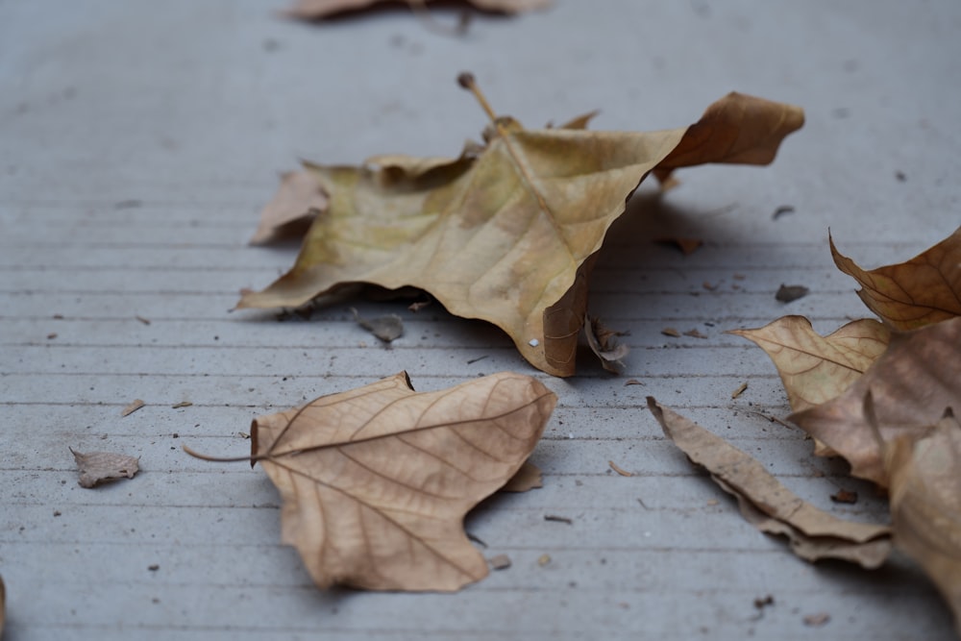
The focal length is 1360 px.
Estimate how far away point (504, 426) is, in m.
0.33
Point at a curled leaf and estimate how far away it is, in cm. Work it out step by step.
Location: (398, 476)
Edges: (283, 519), (554, 404)
Span in pixels = √((554 - 283)² + (519 - 404)²) = 294 px
True span ≈ 7.0 cm
Distance = focal length × true span / span in pixels = 1360 × 7.0 / 294 = 32.4 cm
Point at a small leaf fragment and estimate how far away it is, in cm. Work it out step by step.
Location: (775, 498)
Edges: (648, 406), (878, 565)
Span in pixels = √((878 - 648)² + (565 - 406)²) = 280 px
True span ≈ 6.6 cm
Distance = focal length × true span / span in pixels = 1360 × 6.6 / 280 = 32.1 cm
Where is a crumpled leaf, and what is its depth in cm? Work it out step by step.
Location: (499, 222)
Edges: (241, 299), (799, 126)
Span in pixels = √((799 - 241)² + (299 - 126)²) = 584 px
True span ≈ 17.0 cm
Distance = focal length × true span / span in pixels = 1360 × 17.0 / 584 = 39.6 cm
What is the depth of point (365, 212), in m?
0.42
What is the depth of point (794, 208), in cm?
45.1
